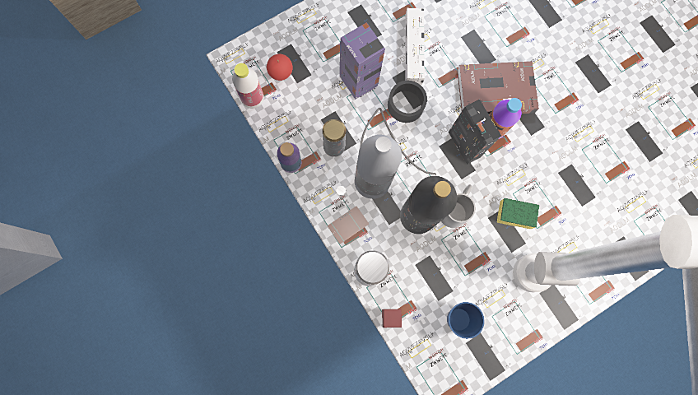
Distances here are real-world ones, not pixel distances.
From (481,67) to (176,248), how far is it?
1282mm

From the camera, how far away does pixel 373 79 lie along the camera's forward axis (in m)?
1.33

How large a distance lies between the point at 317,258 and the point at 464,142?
915 millimetres

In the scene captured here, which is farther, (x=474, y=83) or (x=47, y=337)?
(x=47, y=337)

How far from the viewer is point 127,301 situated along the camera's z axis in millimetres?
2009

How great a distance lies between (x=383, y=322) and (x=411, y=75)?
600 millimetres

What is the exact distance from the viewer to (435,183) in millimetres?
1067

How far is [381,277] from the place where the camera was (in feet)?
3.93

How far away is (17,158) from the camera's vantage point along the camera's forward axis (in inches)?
82.73

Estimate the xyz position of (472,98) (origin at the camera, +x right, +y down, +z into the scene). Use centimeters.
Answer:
(30.3, -24.5, 136.8)

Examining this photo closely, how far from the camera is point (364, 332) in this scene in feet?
6.59

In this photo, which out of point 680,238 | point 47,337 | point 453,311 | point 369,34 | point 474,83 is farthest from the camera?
point 47,337

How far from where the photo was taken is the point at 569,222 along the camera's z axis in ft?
4.41

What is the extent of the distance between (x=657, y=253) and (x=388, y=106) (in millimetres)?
752

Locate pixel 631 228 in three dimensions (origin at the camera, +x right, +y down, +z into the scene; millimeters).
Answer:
(685, 75, 1345)

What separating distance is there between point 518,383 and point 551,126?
103.9 cm

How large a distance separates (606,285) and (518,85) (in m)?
0.53

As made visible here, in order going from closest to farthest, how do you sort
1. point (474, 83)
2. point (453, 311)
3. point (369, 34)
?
point (369, 34), point (453, 311), point (474, 83)

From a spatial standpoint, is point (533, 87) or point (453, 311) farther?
point (533, 87)

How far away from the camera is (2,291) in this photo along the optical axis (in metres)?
1.98

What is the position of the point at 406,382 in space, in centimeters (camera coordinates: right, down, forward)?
(20.4, 65.9, 197.9)

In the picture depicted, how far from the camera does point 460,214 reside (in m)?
1.34
